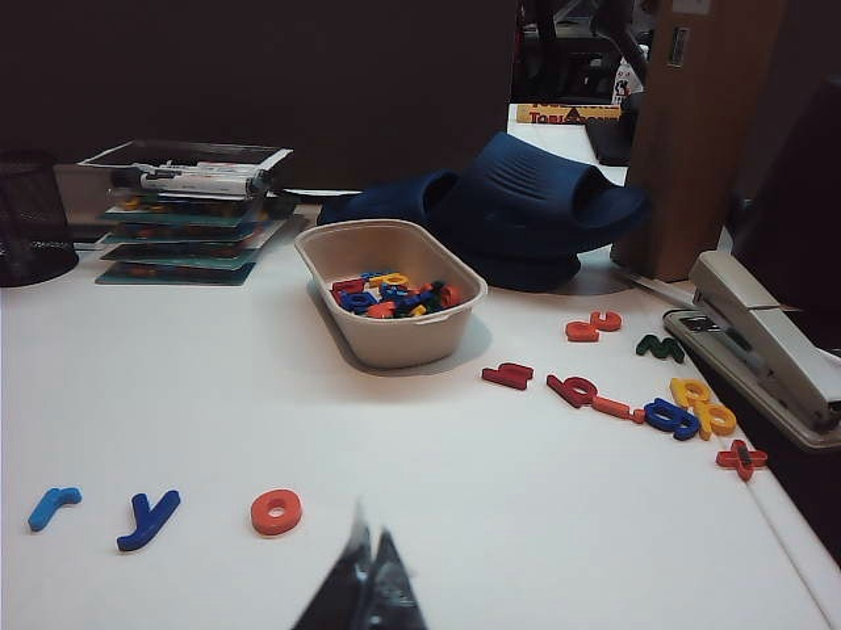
- required lateral move for the light-blue letter: left
- Euclidean distance to the stapler from fingertips: 358 mm
- tool tip to the light-blue letter along axis: 140 mm
